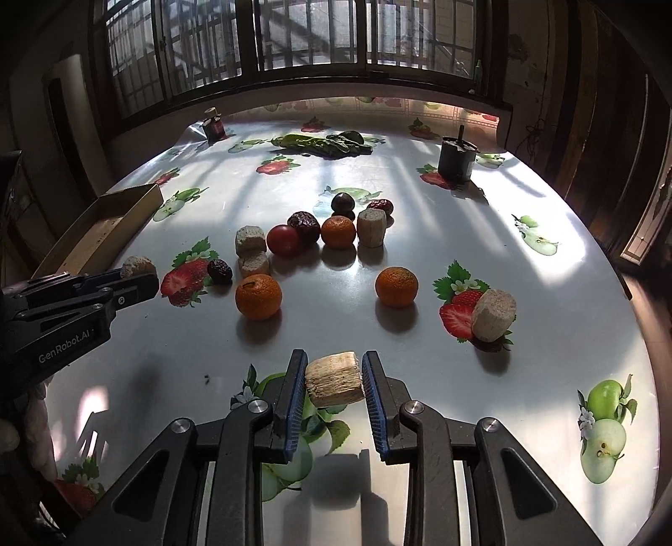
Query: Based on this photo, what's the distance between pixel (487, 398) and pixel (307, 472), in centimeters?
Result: About 12.6cm.
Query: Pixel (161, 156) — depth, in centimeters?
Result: About 52.0cm.
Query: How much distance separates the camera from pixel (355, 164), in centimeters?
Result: About 38.1cm.
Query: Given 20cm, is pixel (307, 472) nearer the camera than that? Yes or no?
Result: Yes.
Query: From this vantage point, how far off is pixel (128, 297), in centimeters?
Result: About 13.5cm.
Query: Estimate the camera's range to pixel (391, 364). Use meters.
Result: About 0.167m.
